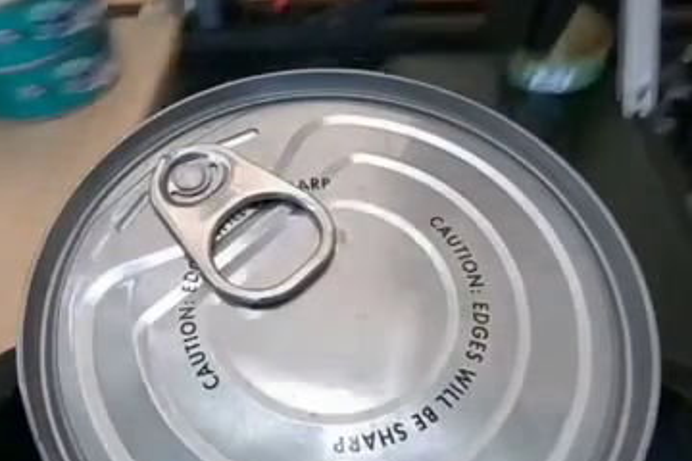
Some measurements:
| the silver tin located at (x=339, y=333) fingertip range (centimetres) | 2.3 |
